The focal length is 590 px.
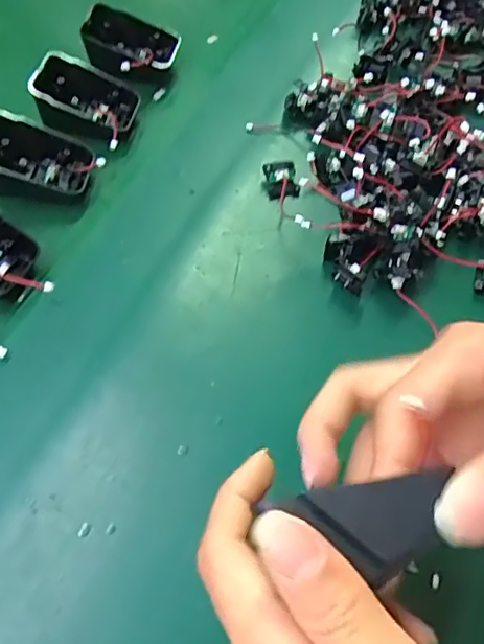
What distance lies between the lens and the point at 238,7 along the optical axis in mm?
577

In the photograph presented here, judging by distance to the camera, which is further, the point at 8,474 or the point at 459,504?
the point at 8,474

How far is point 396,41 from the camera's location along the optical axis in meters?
0.444

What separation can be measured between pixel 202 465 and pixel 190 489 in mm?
13

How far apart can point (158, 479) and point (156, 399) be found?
0.041m

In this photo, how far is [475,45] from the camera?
1.505 ft

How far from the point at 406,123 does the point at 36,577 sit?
0.327m

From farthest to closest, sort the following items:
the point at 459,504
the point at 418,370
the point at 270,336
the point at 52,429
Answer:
the point at 270,336 > the point at 52,429 > the point at 418,370 > the point at 459,504

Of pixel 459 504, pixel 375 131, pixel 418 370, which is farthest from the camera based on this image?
pixel 375 131

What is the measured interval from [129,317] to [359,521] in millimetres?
193

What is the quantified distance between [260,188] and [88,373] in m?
0.165

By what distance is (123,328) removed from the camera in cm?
33.6

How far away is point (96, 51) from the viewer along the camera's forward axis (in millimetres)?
421

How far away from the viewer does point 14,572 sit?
0.274 metres

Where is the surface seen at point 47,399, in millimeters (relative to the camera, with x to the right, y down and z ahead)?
(-102, 41, 314)

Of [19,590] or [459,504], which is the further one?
[19,590]

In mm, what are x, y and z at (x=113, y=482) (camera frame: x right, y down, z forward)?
(-63, 78, 294)

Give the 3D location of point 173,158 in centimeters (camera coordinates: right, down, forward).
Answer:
(-4.8, -11.5, 40.4)

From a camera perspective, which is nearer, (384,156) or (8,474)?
(8,474)

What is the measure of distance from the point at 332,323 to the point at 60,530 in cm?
17.8

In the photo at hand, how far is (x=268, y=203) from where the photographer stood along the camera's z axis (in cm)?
38.4

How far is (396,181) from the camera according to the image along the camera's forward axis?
36.8 centimetres

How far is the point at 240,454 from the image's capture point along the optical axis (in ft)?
1.006
